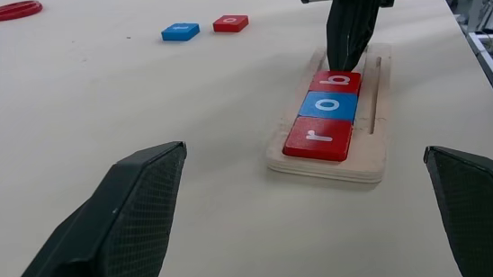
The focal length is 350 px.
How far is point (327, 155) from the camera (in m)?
0.17
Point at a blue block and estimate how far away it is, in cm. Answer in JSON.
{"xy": [319, 104], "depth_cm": 20.1}
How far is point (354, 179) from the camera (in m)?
0.16
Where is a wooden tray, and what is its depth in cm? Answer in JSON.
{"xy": [363, 167], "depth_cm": 16.0}
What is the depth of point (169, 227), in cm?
8.7
